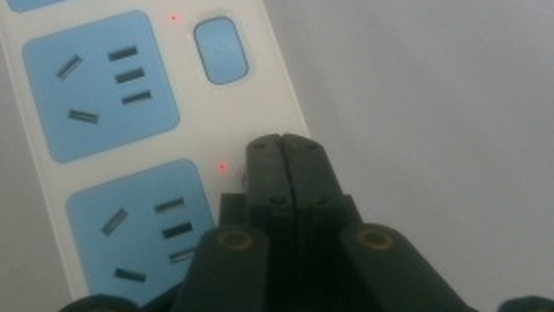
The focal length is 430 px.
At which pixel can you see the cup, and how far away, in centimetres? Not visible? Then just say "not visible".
not visible
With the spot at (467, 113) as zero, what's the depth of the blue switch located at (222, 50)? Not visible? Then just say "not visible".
-4.0 cm
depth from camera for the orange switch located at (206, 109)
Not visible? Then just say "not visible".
not visible
